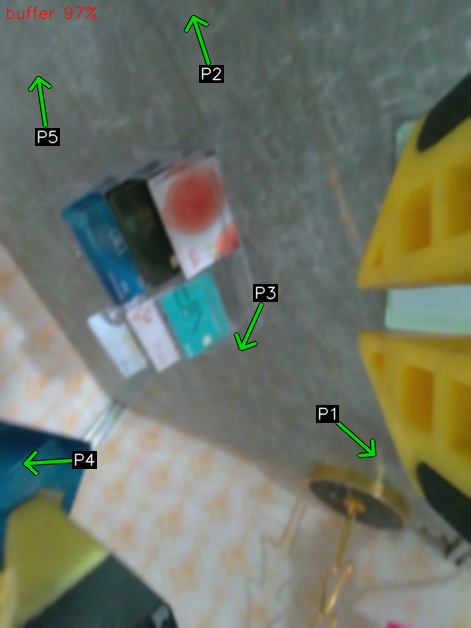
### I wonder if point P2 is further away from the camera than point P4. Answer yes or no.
yes

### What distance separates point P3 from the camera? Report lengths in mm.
473 mm

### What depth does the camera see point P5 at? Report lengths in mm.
324 mm

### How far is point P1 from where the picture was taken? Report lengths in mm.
508 mm

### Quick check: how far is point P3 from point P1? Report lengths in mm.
231 mm

